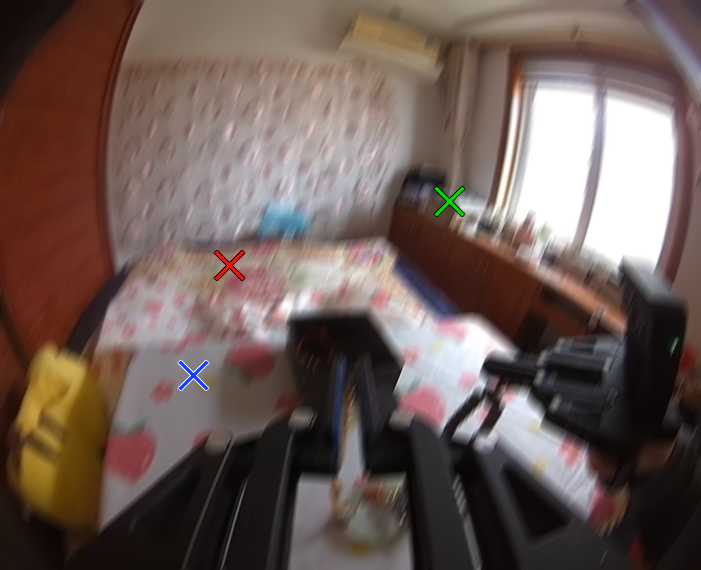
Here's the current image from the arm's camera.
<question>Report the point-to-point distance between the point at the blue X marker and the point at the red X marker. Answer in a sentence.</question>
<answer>In the real scene, the point at the blue X marker and the point at the red X marker are separated by 1.02 m, point to point.</answer>
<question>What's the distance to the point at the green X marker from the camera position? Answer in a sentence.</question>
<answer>The range from the camera to the point at the green X marker is 1.70 m.</answer>
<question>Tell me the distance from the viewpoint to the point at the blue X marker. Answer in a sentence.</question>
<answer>The point at the blue X marker lies at roughly 0.32 m from the camera.</answer>
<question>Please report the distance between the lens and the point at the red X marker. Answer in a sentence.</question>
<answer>The depth of the point at the red X marker is 1.23 m.</answer>
